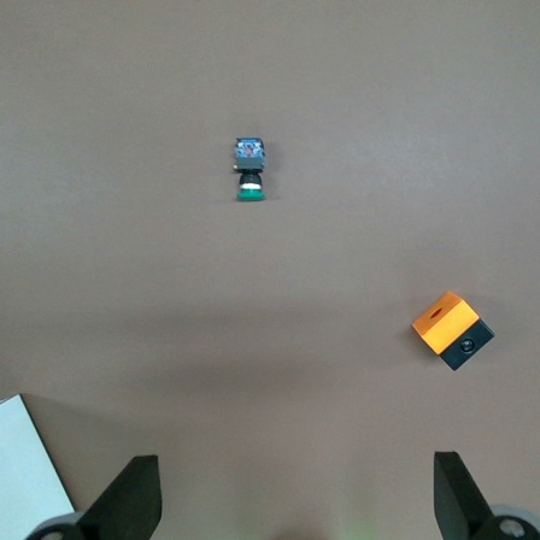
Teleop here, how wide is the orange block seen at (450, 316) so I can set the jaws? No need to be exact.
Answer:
0.07 m
